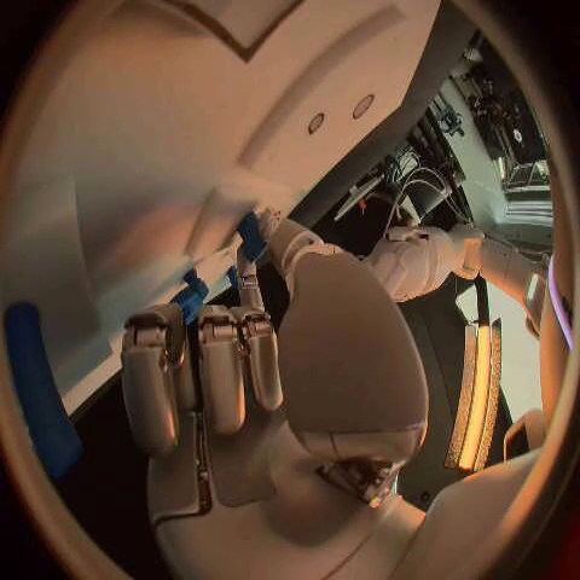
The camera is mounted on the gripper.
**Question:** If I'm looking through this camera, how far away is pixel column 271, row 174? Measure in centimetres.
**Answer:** It's about 10.0 centimetres away.

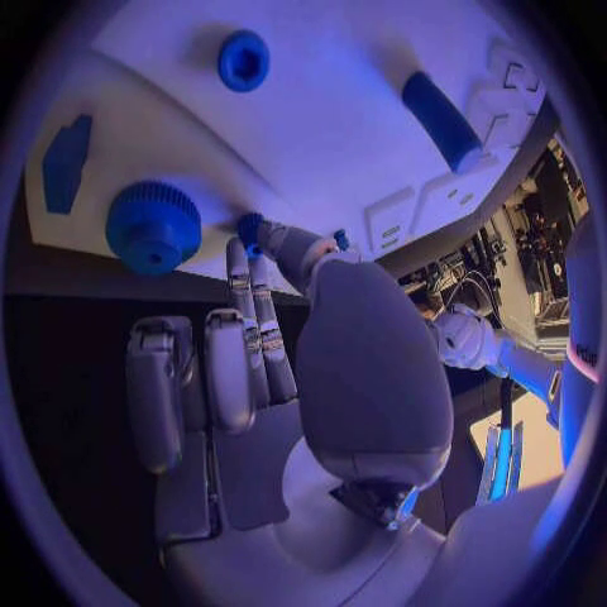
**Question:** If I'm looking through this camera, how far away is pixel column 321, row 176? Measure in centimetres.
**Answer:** It's about 9.9 centimetres away.

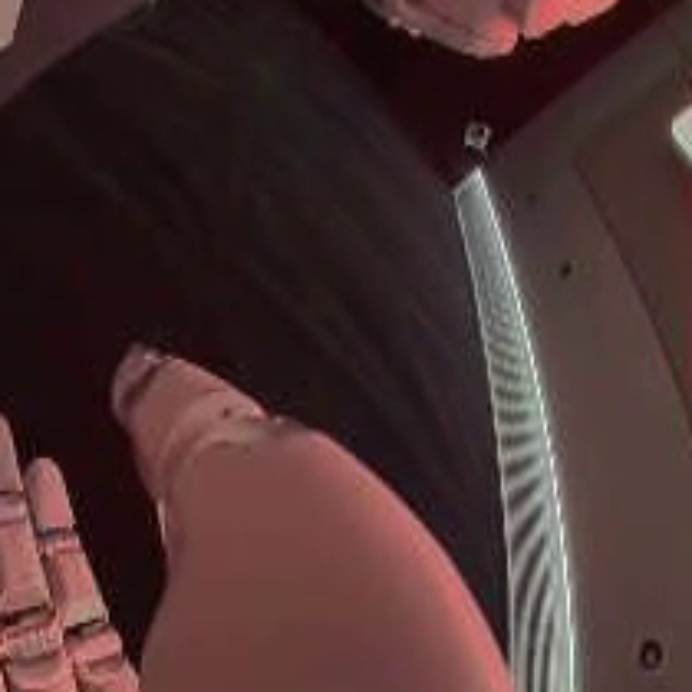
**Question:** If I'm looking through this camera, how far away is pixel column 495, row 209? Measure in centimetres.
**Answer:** It's about 266.8 centimetres away.

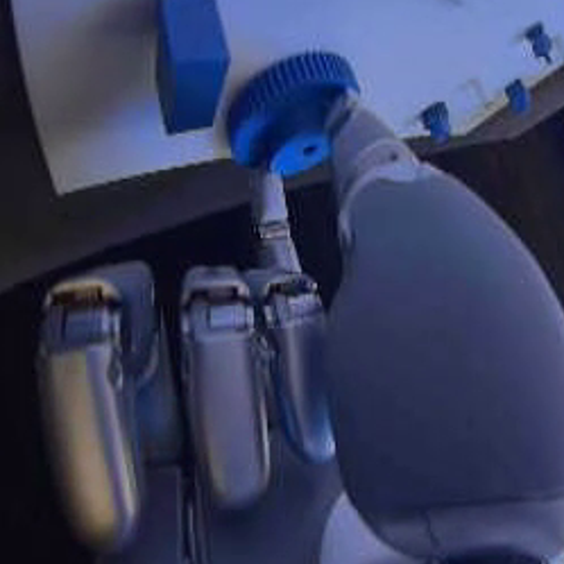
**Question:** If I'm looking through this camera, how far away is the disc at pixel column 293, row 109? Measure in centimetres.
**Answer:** It's about 11.7 centimetres away.

